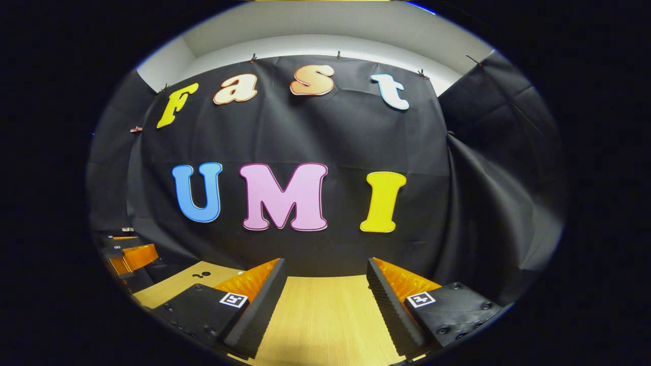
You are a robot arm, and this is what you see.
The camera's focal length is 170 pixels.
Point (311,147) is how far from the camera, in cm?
64.2 cm
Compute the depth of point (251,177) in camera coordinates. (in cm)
62.8 cm
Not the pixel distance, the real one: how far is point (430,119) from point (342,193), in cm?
67.7 cm
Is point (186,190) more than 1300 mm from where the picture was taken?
no
